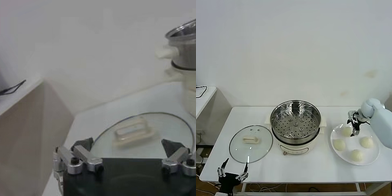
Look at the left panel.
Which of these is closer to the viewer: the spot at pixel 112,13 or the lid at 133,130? the lid at 133,130
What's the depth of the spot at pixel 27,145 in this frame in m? 0.922 metres
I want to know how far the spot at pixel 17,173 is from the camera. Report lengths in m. 0.998 metres
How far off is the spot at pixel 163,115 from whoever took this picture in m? 0.503 metres
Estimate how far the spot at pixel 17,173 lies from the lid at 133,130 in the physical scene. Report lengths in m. 0.832 metres
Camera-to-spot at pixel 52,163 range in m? 0.951 metres
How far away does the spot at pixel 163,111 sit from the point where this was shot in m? 0.528 metres
